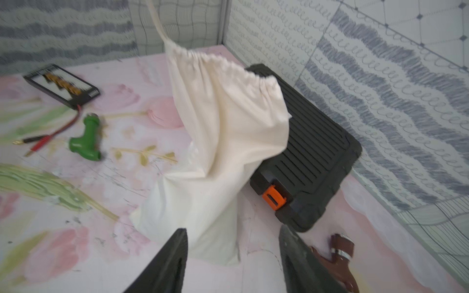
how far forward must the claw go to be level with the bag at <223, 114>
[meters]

0.110

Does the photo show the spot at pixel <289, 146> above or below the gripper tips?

Above

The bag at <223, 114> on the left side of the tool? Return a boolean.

True

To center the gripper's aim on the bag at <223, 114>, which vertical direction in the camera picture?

up

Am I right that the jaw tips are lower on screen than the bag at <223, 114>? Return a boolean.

True

